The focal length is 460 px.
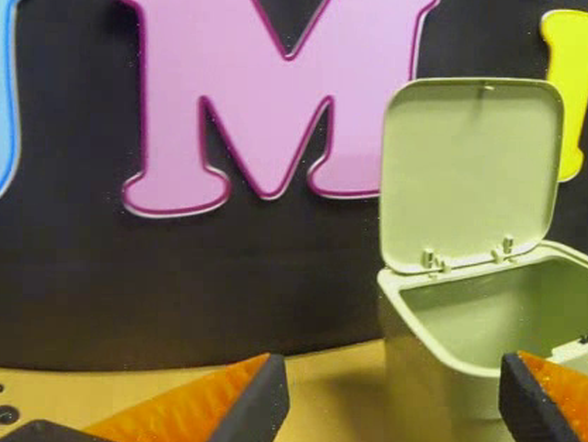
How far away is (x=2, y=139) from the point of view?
38.0 centimetres

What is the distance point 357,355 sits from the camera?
2.229 feet

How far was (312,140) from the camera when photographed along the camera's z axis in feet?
1.567

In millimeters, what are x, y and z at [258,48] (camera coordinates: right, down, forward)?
(-40, -190, 415)

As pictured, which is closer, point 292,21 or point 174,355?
point 292,21

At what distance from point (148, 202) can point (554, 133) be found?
424mm

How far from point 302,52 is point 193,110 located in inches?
5.07

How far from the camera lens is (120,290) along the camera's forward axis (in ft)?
1.676

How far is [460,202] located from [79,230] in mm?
392

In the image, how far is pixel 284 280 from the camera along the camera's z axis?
1.860ft

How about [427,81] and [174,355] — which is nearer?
[427,81]

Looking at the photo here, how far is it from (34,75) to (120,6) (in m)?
0.113

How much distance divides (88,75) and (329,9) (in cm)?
25.6

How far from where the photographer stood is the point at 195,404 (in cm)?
12.2

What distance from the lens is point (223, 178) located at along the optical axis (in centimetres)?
47.2

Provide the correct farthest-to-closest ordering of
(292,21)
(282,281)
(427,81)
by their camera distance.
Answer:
(282,281) → (292,21) → (427,81)

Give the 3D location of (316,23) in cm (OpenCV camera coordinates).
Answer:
(1.7, -22.6, 41.9)

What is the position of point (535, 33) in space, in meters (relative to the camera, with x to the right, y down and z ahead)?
(0.316, -0.281, 0.489)

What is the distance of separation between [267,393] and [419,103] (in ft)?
0.958

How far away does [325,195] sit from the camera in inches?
20.15

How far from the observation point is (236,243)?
520 mm

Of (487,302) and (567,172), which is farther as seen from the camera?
(567,172)

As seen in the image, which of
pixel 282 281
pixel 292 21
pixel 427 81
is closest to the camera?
pixel 427 81
